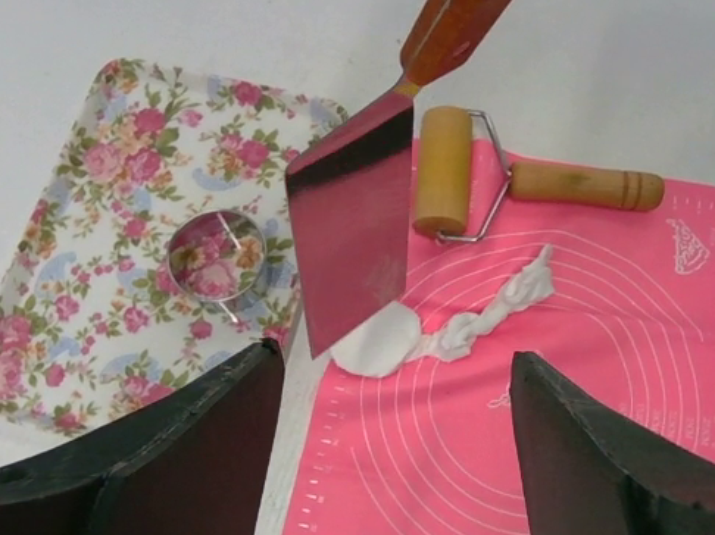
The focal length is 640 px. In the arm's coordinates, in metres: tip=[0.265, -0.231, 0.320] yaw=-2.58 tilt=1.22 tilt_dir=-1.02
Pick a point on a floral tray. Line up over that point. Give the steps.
Floral tray: at (94, 340)
Going straight down, the gripper lands at: (398, 461)
Gap right in the image ≈ -0.221 m
Gap up in the image ≈ 0.082 m
Image right, in the arm's axes = (cos(yaw), sin(yaw)) = (cos(-2.58), sin(-2.58)) = (-0.846, -0.533)
Image up, in the arm's axes = (-sin(yaw), cos(yaw)) = (0.533, -0.846)
Move = gap right × image right + gap up × image up = -0.221 × (-0.846, -0.533) + 0.082 × (0.533, -0.846) = (0.231, 0.048) m
New position = tip + move = (0.265, -0.231) + (0.231, 0.048) = (0.496, -0.183) m
Length of the move = √(0.231² + 0.048²) = 0.236 m
Lined up before the move (within 0.02 m)? 0.236 ≥ 0.02, so no
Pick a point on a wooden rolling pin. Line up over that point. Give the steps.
Wooden rolling pin: at (553, 182)
Going straight down, the gripper lands at: (398, 461)
Gap right in the image ≈ 0.114 m
Gap up in the image ≈ 0.201 m
Image right, in the arm's axes = (cos(yaw), sin(yaw)) = (cos(-2.58), sin(-2.58)) = (-0.846, -0.533)
Image up, in the arm's axes = (-sin(yaw), cos(yaw)) = (0.533, -0.846)
Move = gap right × image right + gap up × image up = 0.114 × (-0.846, -0.533) + 0.201 × (0.533, -0.846) = (0.011, -0.231) m
New position = tip + move = (0.265, -0.231) + (0.011, -0.231) = (0.276, -0.462) m
Length of the move = √(0.011² + (-0.231)²) = 0.231 m
Lined up before the move (within 0.02 m)? 0.231 ≥ 0.02, so no
